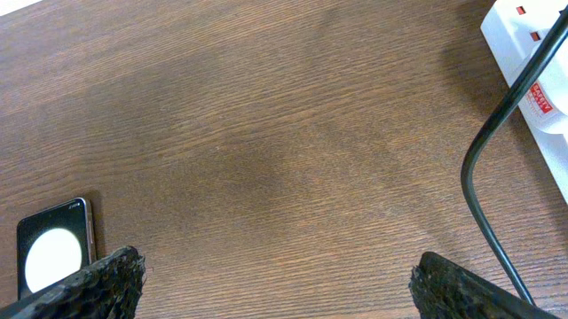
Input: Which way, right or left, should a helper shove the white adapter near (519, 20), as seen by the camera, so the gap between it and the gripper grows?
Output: right
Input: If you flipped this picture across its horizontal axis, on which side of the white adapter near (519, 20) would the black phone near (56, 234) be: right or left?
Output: left
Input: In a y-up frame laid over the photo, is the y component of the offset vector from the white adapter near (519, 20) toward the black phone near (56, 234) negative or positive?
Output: negative
